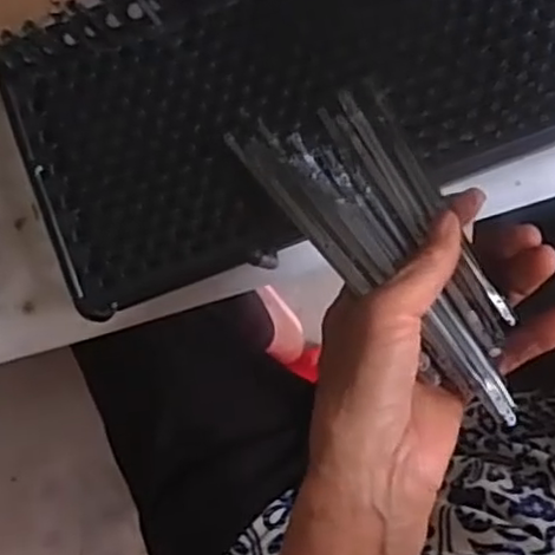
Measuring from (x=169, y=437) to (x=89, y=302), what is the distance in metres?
0.15

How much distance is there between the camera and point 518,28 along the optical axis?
1.207ft

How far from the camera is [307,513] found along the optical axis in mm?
299

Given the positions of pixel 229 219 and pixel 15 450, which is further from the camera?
pixel 15 450

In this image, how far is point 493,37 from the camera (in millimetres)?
369

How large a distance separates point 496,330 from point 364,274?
0.07 metres

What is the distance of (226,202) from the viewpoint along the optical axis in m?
0.38

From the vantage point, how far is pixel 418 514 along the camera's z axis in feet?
0.98

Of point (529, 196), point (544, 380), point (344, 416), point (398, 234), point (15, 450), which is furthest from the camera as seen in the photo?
point (15, 450)

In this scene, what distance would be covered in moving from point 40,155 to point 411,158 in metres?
0.19

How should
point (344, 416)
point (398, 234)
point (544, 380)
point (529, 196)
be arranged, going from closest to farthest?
1. point (344, 416)
2. point (398, 234)
3. point (529, 196)
4. point (544, 380)

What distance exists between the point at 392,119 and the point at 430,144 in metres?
0.02

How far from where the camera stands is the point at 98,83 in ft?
1.29

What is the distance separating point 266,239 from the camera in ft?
1.25

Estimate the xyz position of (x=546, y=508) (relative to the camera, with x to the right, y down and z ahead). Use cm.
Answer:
(14.5, 12.4, 41.2)

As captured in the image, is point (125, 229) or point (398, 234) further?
point (125, 229)

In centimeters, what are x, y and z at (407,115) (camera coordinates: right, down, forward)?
(6.3, -7.8, 36.5)

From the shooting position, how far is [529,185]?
17.62 inches

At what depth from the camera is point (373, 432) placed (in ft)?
0.98

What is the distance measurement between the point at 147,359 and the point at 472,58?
11.17 inches

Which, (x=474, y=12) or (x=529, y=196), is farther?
(x=529, y=196)

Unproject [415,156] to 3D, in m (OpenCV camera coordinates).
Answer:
(0.066, -0.058, 0.363)
